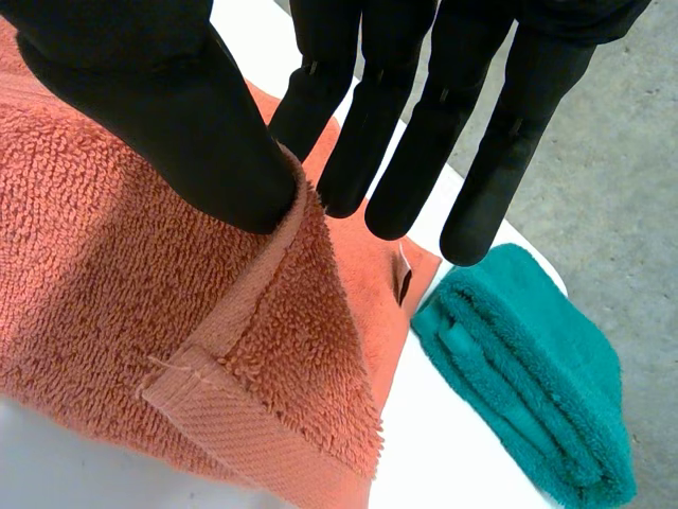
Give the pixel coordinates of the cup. I can't find the cup in this picture.
Does this frame include the folded teal towel? (yes/no) Yes
